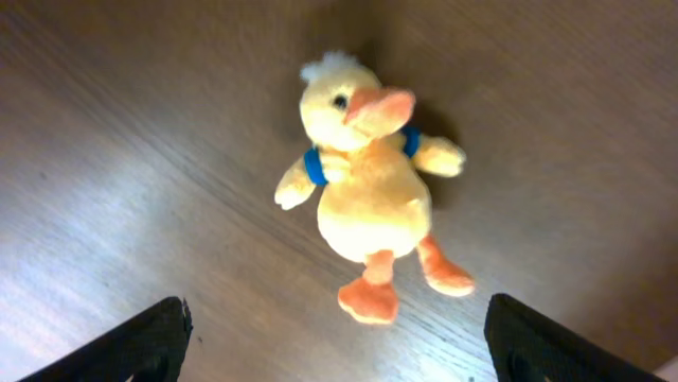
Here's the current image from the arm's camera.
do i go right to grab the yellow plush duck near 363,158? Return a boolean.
True
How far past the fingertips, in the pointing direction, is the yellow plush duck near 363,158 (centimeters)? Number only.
9.9
